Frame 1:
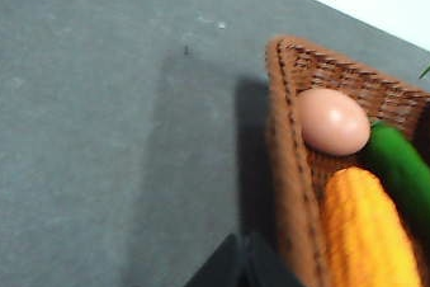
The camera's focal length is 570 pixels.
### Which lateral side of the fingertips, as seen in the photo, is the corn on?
Right.

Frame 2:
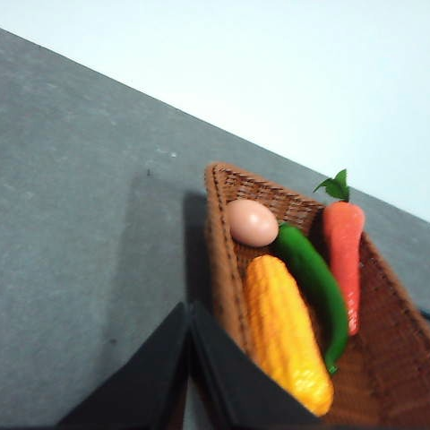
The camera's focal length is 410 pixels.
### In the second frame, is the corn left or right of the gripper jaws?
Right.

